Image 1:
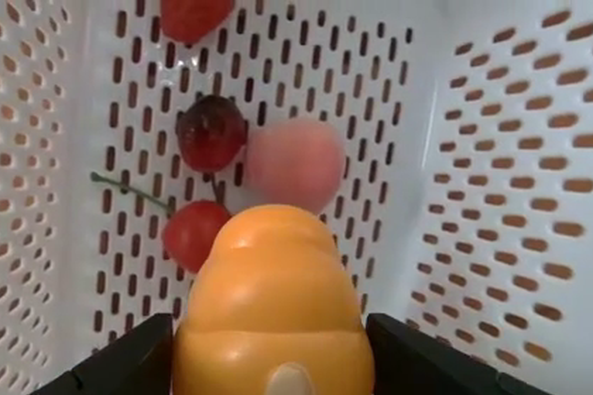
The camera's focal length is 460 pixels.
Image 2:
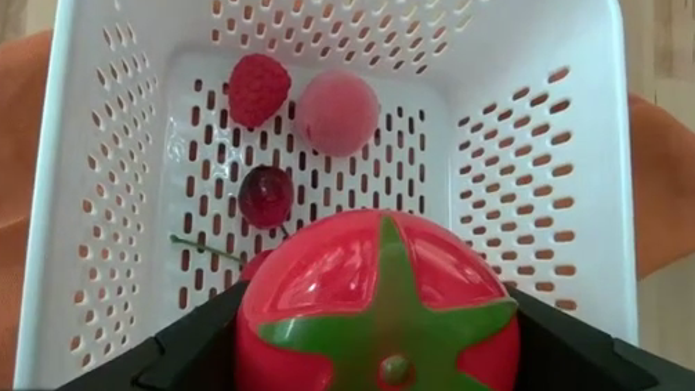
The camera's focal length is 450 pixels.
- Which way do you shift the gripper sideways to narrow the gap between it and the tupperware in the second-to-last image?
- right
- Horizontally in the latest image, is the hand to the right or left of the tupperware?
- right
